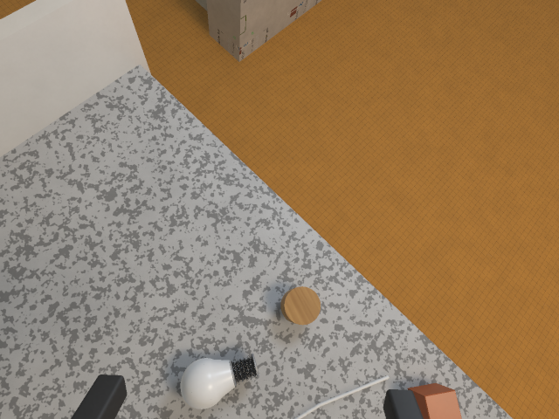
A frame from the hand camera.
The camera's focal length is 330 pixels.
forward fingertip travel left to the block: 16.7 centimeters.
the bulb distance to camera: 31.9 centimeters.
fingertip aim correction toward the block: Right 16.9 centimeters, down 21.3 centimeters.
the point at (x=205, y=134) vertical offset from gripper line, gripper frame: Up 3.1 centimeters.
